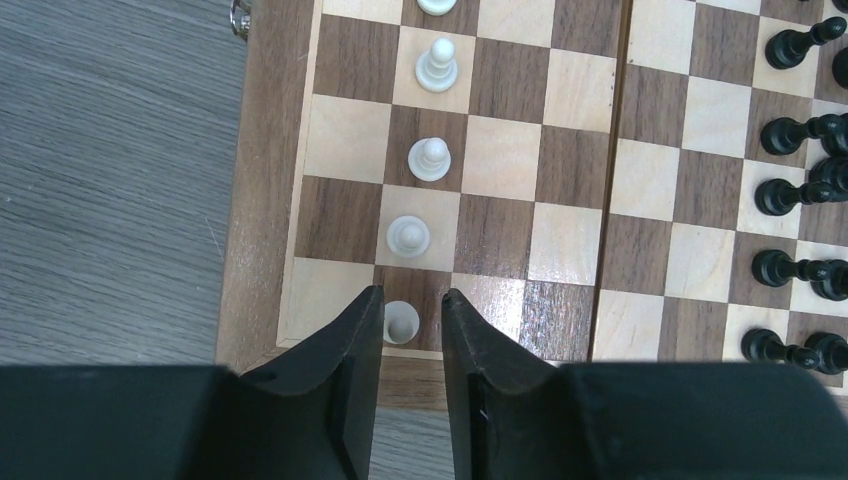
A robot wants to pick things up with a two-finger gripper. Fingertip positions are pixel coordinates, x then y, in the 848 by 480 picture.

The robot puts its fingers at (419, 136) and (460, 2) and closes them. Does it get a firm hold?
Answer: Yes

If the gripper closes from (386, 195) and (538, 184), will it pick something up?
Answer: No

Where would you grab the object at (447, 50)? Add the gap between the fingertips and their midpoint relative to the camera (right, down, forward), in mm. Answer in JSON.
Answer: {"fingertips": [[428, 108], [445, 28]], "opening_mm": 31, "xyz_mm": [7, -66, 160]}

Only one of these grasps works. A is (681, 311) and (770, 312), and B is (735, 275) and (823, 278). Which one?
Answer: B

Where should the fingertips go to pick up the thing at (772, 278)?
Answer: [[724, 270], [834, 259]]

